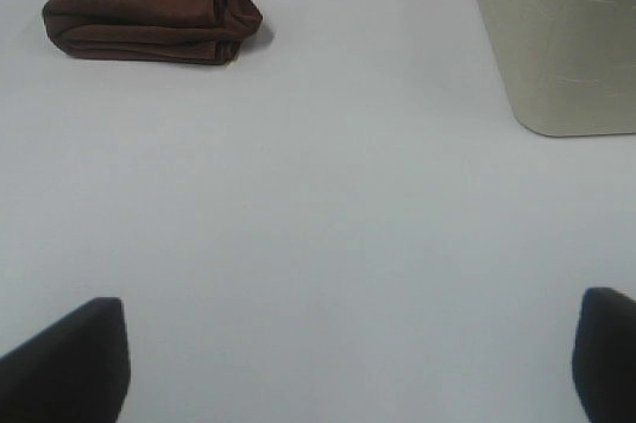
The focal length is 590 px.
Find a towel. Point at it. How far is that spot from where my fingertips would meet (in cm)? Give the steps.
Where the fingertips would meet: pixel (348, 336), depth ≈ 12.0 cm
Towel: pixel (121, 8), depth ≈ 52.2 cm
Ahead = object depth − fingertip depth = 52.2 − 12.0 = 40.2 cm
Right of the fingertips ≈ -19.7 cm
Down from the fingertips ≈ -18.2 cm
Total distance = √(ahead² + right² + down²) = √(40.2² + (-19.7)² + (-18.2)²) = 48.3 cm
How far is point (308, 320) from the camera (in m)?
0.391
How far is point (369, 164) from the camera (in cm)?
47.4
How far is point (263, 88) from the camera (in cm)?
53.1
